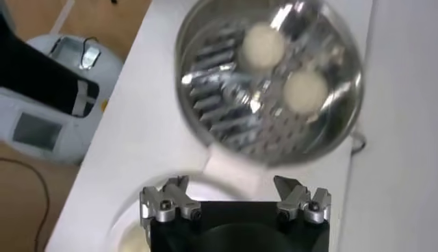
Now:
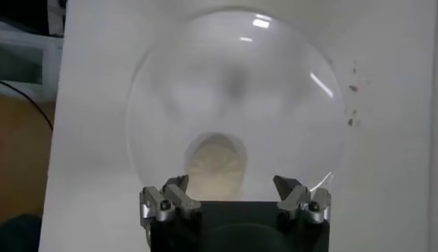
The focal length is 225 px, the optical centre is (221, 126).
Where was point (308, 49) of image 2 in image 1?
hidden
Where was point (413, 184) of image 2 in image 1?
out of view
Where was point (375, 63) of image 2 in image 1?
hidden
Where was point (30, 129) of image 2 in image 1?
[29, 179]
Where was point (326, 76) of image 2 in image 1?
hidden
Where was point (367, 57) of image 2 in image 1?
hidden
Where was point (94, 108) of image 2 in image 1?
[80, 236]
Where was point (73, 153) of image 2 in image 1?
out of view
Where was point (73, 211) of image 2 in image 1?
out of view
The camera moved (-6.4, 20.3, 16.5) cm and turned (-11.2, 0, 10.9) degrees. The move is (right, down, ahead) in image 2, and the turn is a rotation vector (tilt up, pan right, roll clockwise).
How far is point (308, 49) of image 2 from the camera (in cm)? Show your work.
Same point in image 1: hidden, so can't triangulate
Estimated depth ≈ 35.0 cm
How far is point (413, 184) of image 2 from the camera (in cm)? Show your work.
Same point in image 1: out of view, so can't triangulate
Estimated depth ≈ 38.3 cm
